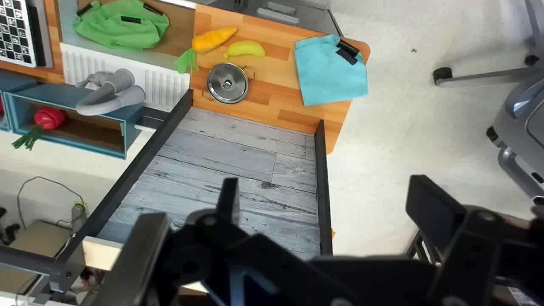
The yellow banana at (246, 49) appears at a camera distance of 27.6 in.
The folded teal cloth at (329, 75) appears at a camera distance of 27.9 in.
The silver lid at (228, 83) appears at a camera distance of 29.5 in.
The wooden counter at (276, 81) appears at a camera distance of 29.5 in.
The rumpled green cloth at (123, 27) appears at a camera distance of 30.6 in.
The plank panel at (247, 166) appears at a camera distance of 24.9 in.
